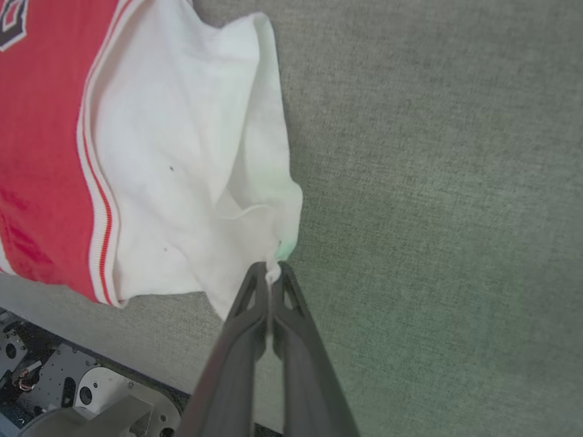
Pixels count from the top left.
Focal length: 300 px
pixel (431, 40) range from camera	114 millimeters.
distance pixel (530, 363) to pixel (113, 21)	215 millimeters.
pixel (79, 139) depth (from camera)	133 millimeters.
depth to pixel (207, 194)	119 millimeters.
